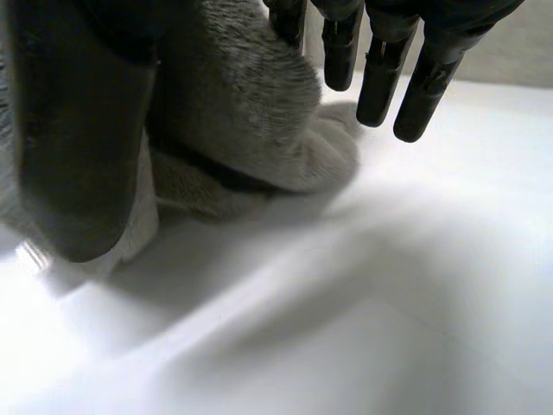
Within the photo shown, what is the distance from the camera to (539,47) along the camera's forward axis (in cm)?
50.8

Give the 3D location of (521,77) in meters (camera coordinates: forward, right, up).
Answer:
(0.538, 0.396, 0.203)

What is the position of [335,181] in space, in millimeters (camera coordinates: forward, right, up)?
(302, 55, 20)

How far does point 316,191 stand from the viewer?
29.4 cm

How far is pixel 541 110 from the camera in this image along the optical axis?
1.390 ft

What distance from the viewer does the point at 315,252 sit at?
0.241m

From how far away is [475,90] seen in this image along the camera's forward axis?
0.531m

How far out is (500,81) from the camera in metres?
0.558

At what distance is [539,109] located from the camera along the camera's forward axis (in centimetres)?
42.7

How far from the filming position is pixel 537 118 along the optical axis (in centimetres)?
39.9
